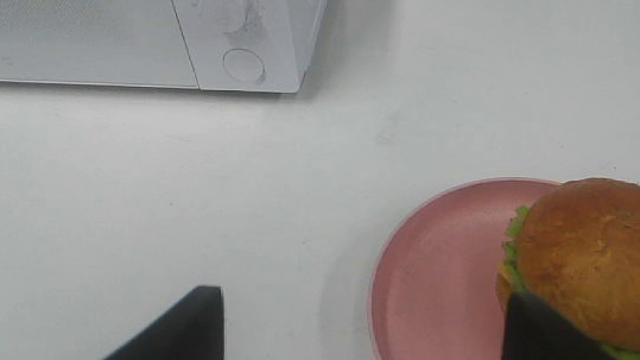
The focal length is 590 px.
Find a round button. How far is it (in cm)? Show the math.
Position in the image: (244, 64)
Edge pixels: (225, 65), (263, 65)
Span in the image = 263 - 225 = 38 px
Actual span ≈ 3.4 cm
Depth = focal length · actual span / span in the image = 590 · 3.4 / 38 = 52.8 cm
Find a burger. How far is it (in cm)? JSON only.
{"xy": [604, 248], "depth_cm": 30.6}
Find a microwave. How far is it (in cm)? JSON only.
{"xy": [198, 1], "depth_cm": 47.3}
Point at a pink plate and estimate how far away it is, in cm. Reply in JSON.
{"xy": [436, 317], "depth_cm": 38.9}
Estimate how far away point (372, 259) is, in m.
0.427
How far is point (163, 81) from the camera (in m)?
0.541
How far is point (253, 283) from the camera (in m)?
0.419
